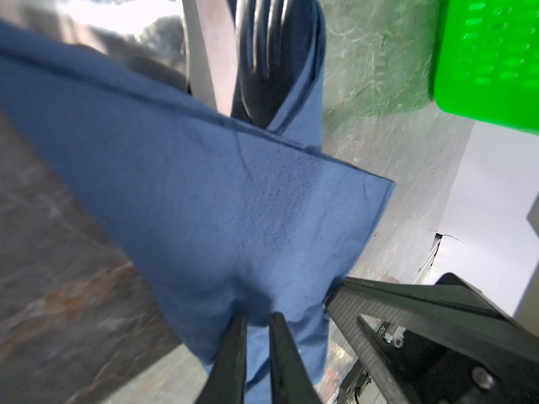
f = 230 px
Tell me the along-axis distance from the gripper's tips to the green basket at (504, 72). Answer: 95mm.
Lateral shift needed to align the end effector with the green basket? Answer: Right 158mm.
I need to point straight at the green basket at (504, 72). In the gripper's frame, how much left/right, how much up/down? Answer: Right 158mm, up 90mm.
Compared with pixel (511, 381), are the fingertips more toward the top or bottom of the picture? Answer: Top.
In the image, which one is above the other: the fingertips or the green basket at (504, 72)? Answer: The green basket at (504, 72).
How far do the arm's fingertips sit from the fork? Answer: 106mm.
